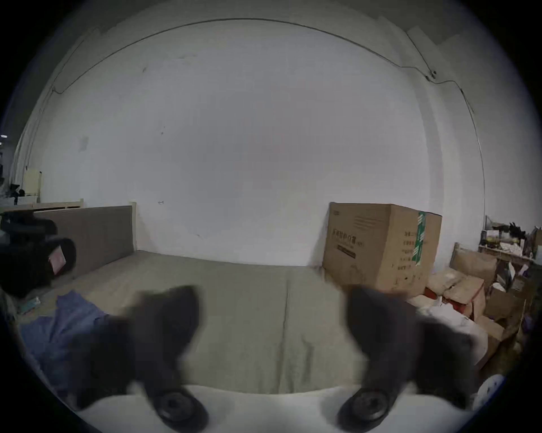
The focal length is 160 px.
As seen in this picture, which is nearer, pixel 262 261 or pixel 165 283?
pixel 165 283

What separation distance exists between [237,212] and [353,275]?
0.815m

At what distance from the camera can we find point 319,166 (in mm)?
1079

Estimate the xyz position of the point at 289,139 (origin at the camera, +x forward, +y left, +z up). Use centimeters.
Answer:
(104.2, -13.0, 54.6)

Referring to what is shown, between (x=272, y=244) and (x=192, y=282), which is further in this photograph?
(x=272, y=244)

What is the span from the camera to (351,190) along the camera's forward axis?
110.4 centimetres

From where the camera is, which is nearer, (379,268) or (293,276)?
(379,268)

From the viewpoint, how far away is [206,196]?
104.0cm

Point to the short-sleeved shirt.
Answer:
(63, 327)

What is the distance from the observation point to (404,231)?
551 mm

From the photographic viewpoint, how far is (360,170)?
1.087 meters

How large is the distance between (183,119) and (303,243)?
4.305 ft

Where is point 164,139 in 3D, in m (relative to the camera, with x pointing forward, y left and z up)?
(0.963, 0.817, 0.593)

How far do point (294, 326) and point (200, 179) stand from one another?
3.349ft

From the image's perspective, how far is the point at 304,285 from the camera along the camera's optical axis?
835mm

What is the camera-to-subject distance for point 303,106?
3.320ft

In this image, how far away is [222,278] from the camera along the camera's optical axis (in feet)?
2.699

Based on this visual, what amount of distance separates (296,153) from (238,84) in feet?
2.422
